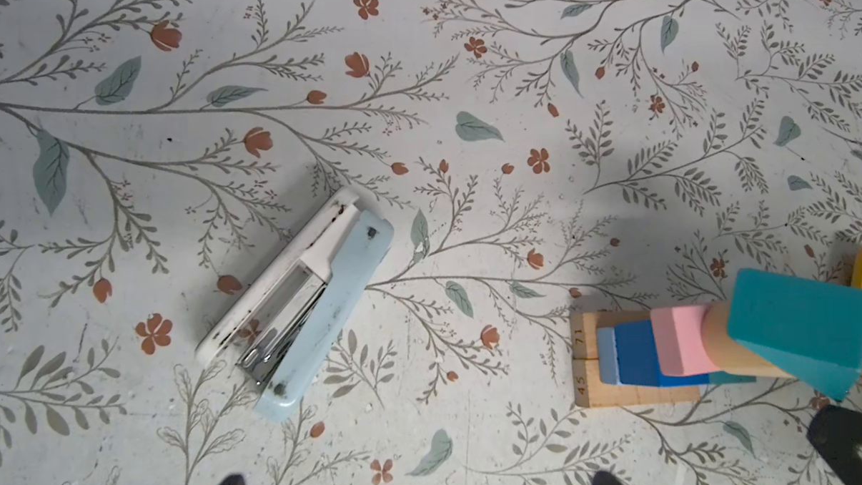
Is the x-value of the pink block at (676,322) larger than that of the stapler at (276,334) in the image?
yes

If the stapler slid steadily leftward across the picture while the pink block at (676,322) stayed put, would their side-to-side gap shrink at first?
no

